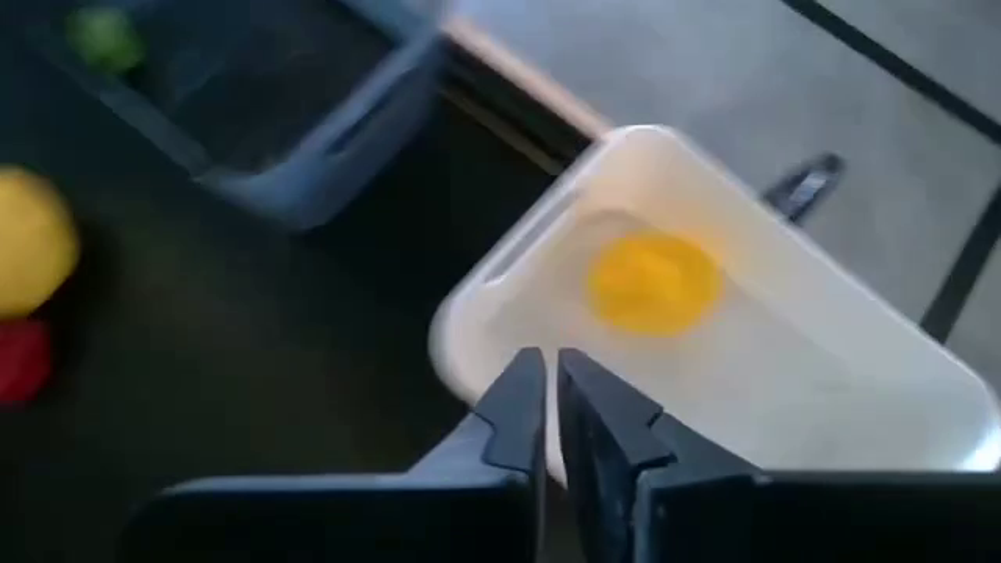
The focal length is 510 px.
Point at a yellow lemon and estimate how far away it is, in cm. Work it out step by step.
Location: (656, 282)
Edge pixels: (587, 283), (723, 283)
Apparent size = 723 - 587 = 136 px
Real size ≈ 6.3 cm
Distance from the camera = focal length × real size / apparent size = 510 × 6.3 / 136 = 23.6 cm
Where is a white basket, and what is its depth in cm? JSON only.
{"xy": [845, 393], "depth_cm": 22.1}
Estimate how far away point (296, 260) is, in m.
0.27
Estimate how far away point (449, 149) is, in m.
0.29
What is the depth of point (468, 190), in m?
0.29
